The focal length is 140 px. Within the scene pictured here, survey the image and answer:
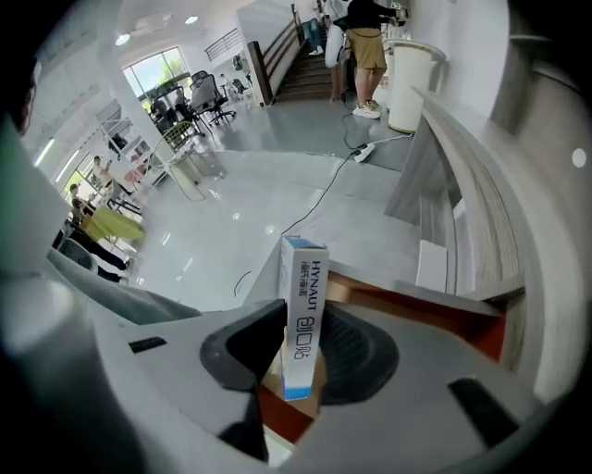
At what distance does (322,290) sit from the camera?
0.089 m

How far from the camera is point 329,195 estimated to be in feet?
3.408

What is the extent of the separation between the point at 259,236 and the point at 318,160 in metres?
0.660

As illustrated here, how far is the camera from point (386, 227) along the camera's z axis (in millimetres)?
826

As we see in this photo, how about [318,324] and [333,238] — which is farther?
[333,238]

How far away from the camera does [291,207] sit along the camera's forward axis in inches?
40.87

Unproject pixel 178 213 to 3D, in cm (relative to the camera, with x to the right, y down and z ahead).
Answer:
(-142.7, -23.0, 132.3)

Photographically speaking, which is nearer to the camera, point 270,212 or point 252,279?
point 252,279

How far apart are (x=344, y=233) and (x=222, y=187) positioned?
1343 millimetres

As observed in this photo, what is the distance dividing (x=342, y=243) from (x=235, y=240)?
29.65 inches

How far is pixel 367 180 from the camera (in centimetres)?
80.9

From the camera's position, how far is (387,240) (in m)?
0.783

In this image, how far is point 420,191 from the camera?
577mm

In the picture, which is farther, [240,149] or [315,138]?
[240,149]

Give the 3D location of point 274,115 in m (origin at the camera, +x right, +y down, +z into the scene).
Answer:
(-0.379, -1.750, 1.692)

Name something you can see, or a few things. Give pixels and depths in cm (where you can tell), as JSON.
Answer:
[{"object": "power strip", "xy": [363, 153], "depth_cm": 70.2}, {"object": "grey desk", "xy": [472, 214]}]

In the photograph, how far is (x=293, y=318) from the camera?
0.292 feet

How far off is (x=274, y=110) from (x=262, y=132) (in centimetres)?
116.8
